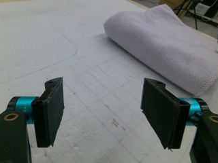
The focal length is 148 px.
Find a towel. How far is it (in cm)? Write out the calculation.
Location: (170, 44)
Edges: (123, 11), (216, 77)
Apparent size = sqrt((216 - 123)^2 + (77 - 11)^2) = 114 px
True size ≈ 16.9 cm
Distance from the camera = focal length * true size / apparent size = 148 * 16.9 / 114 = 21.9 cm
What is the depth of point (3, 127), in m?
0.060
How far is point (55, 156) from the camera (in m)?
0.123
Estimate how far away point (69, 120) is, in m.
0.148
